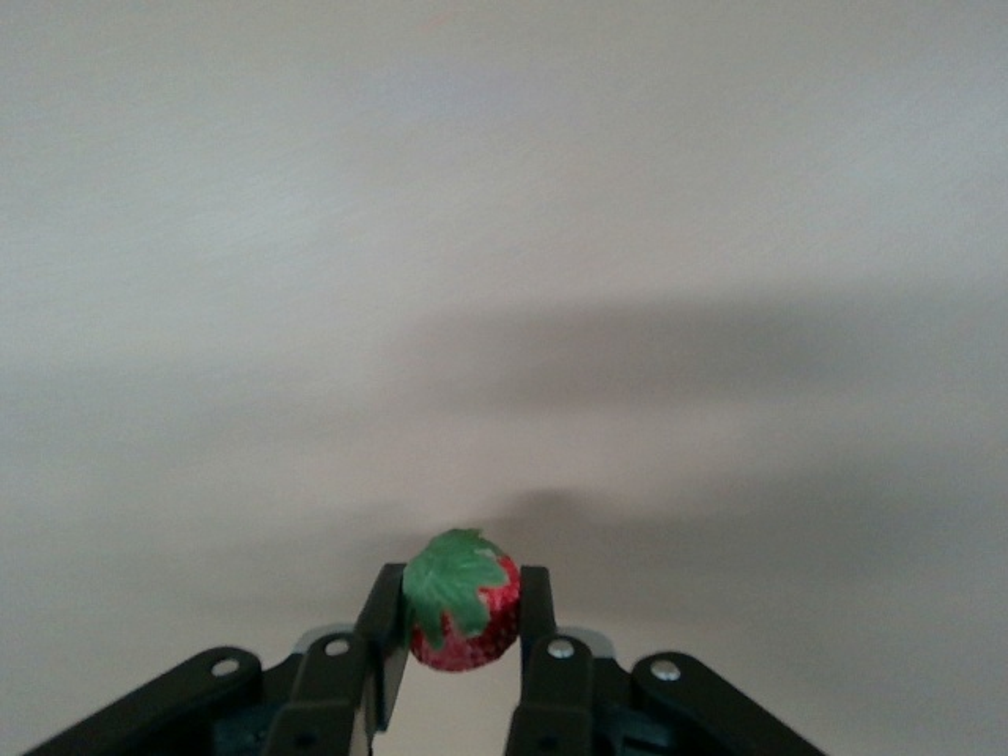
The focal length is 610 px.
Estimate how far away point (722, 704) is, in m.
0.10
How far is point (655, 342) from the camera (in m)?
0.18
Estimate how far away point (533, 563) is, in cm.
19.9
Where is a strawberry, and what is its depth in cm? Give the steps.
Location: (460, 583)
Endpoints: (460, 529), (460, 670)
Apparent span = 670 - 529 = 141 px
Real span: about 3.2 cm
Depth = focal length * real span / apparent span = 610 * 3.2 / 141 = 13.8 cm
